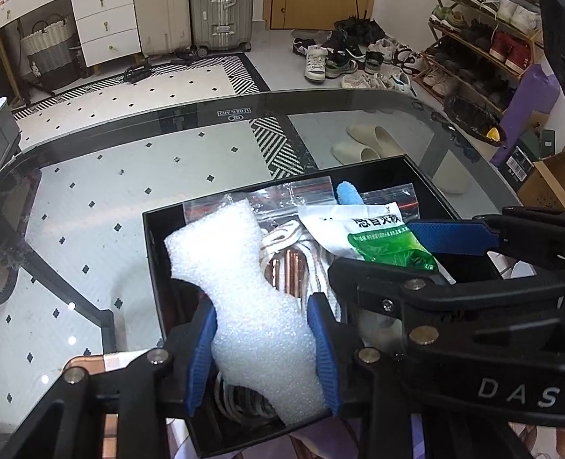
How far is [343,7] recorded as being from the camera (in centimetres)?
174.3

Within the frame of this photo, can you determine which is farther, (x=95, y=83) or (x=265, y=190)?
(x=95, y=83)

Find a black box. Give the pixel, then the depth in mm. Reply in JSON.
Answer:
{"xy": [154, 253], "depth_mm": 128}

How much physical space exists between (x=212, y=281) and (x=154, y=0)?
165.1cm

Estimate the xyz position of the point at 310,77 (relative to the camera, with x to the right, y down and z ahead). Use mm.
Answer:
(145, -734, 1253)

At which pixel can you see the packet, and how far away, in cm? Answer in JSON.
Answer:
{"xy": [365, 234], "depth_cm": 13.0}

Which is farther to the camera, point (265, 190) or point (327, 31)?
point (327, 31)

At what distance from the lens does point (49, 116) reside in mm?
1024

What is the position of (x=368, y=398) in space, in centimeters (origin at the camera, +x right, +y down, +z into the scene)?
(2.3, 4.3, 6.2)

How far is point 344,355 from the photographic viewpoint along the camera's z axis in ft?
0.256

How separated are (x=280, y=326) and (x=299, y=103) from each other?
0.349 m

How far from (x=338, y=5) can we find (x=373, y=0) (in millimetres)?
333

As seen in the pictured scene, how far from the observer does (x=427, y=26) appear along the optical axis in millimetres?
1413

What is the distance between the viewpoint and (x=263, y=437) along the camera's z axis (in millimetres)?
81

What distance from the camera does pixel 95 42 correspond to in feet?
3.535

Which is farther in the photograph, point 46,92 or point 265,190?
point 46,92

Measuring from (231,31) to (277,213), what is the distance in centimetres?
164.1

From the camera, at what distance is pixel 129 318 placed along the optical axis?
17.5cm

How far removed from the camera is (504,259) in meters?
0.232
